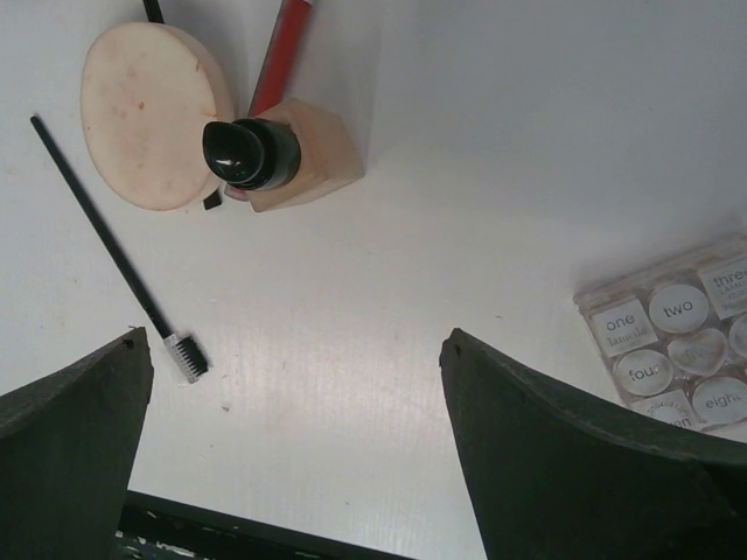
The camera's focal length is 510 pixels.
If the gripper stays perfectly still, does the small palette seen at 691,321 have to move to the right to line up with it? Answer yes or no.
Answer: no
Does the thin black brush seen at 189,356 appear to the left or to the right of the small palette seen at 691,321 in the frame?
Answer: left
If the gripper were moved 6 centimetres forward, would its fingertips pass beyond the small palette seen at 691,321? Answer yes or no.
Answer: yes
